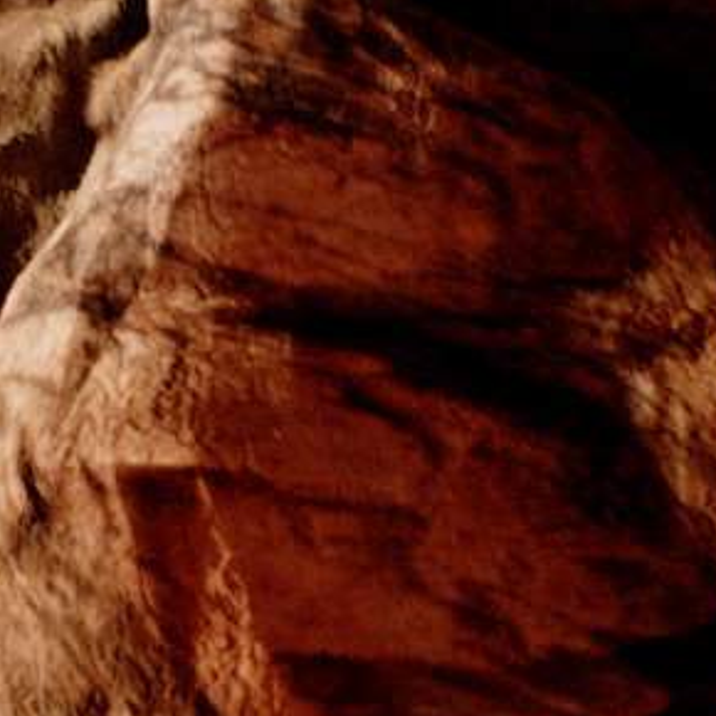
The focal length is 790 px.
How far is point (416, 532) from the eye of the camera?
4043 millimetres

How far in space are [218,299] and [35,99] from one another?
3.43 meters

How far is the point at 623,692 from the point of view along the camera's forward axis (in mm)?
4283

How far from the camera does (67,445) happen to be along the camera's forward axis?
3.26 meters

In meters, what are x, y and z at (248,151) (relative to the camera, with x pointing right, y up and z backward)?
(-0.67, 1.20, -4.63)

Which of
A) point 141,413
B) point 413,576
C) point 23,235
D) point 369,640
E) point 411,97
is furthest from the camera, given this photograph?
point 23,235

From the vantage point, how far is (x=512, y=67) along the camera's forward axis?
5.57 m

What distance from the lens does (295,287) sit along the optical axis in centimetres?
440

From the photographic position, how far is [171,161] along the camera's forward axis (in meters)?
4.41

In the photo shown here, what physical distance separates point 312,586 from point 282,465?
0.54 meters

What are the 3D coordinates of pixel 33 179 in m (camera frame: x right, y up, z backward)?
(-2.61, 1.44, -6.01)

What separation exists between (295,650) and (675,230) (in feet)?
12.8

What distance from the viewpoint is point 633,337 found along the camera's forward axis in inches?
212

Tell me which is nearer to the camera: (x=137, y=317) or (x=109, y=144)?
(x=137, y=317)

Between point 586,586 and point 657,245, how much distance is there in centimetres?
237

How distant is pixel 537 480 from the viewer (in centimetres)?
475

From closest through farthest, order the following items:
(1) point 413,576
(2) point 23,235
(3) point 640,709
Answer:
(1) point 413,576, (3) point 640,709, (2) point 23,235

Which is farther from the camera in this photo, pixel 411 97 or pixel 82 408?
pixel 411 97

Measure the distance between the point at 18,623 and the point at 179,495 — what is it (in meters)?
1.18

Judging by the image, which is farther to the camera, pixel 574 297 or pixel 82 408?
pixel 574 297

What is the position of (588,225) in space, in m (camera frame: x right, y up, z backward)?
(1.43, 0.85, -5.63)

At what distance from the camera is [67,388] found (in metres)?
3.47

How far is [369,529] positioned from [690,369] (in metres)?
2.54
